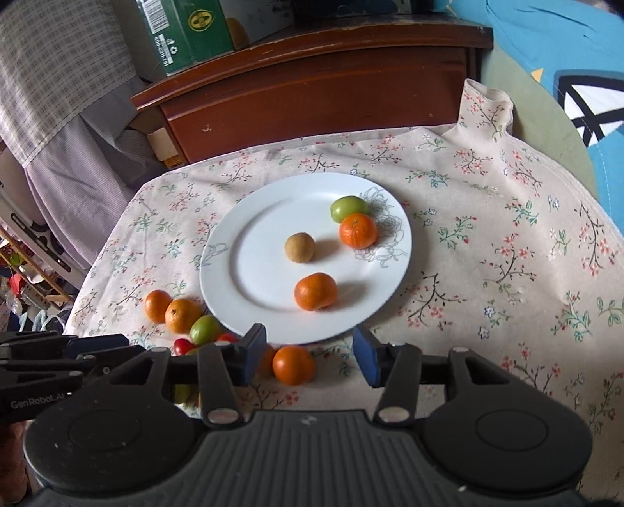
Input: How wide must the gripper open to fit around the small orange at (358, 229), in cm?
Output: Probably around 3.4 cm.
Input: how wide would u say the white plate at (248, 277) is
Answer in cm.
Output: About 20.1 cm, judging by the image.
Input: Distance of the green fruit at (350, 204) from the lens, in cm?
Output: Close to 26.5 cm.
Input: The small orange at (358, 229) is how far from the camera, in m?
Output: 0.244 m or so.
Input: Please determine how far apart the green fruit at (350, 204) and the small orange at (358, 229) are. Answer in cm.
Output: 3.4 cm or so.
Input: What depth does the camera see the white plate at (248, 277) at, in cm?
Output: About 27.2 cm.
